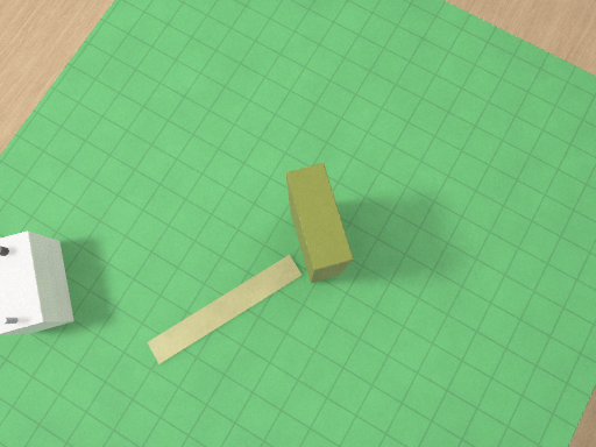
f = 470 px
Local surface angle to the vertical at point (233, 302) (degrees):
90
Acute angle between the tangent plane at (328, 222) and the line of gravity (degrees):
90
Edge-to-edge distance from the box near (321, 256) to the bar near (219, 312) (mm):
8
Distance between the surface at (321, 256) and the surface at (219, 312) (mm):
211
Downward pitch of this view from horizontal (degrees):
79
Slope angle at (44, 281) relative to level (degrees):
90
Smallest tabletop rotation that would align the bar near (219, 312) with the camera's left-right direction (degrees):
32
